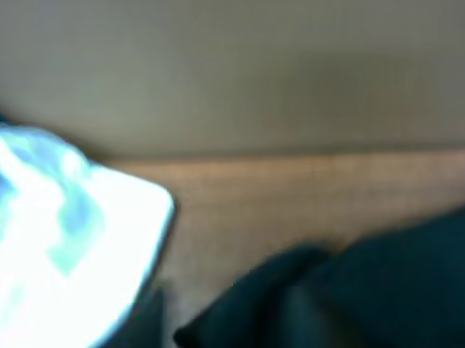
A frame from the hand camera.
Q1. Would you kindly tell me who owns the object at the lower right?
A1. Sorry, I can't tell from the photo.

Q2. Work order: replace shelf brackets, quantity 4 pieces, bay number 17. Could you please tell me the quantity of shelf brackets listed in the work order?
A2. The work order lists 4 pieces.

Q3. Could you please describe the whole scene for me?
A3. This is a very blurry close view of a brown surface with a plain greyish area behind it. A bright white and pale blue object is partly visible on the left, and a dark shape fills the lower right. The blur makes it hard to say exactly what these objects are.

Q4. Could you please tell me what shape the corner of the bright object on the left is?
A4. Its visible corner is rounded.

Q5. What is the fingertip distance to the spot at (x=38, y=246), in mm? Number only.
A5. 108

